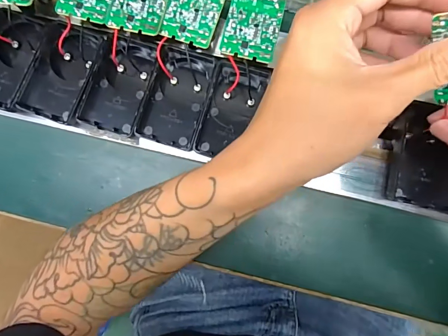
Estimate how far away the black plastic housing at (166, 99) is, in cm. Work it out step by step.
Edge pixels: (191, 52), (162, 144)
Real size ≈ 7.1 cm
Size in pixels = √((191 − 162)² + (144 − 52)²) = 96 px
Focal length ≈ 340 px
Distance from the camera = focal length × real size ÷ size in pixels = 340 × 7.1 ÷ 96 = 25.1 cm
